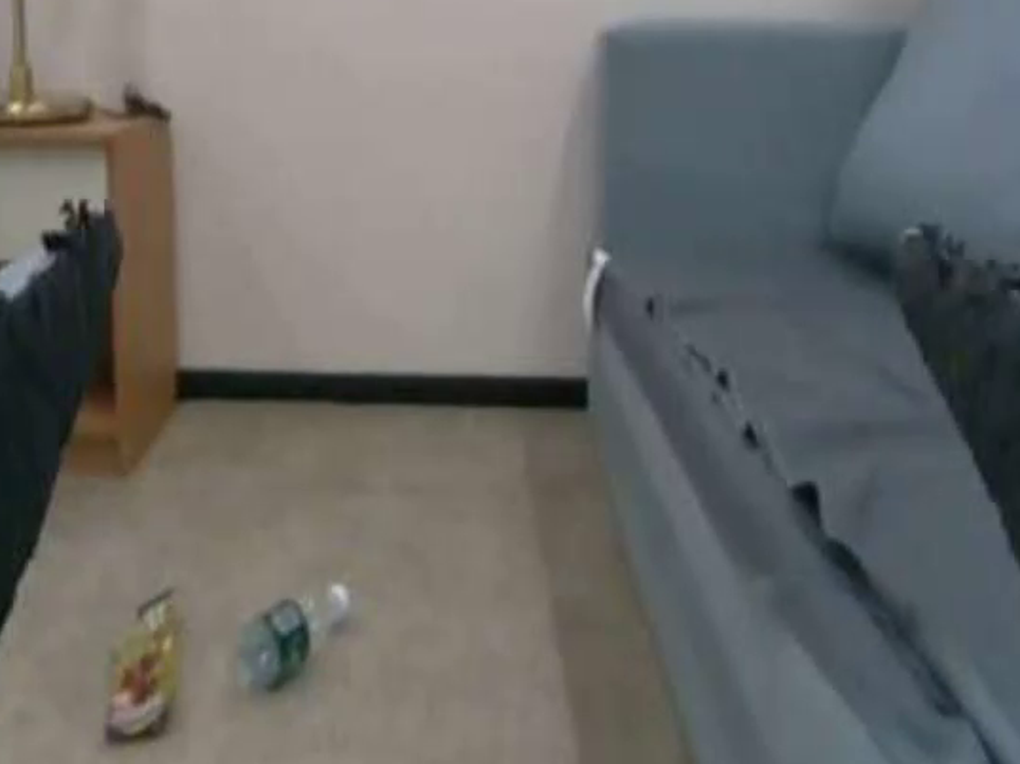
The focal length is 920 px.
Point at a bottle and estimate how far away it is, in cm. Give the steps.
Location: (281, 636)
Opposite edges: (239, 670), (349, 597)
Span in pixels = sqrt((349 - 239)^2 + (670 - 597)^2) = 132 px
Physical span ≈ 16.5 cm
Depth = focal length * physical span / span in pixels = 920 * 16.5 / 132 = 115.0 cm
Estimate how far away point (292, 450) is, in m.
1.65
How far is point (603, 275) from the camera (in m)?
1.40
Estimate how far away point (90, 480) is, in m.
1.53
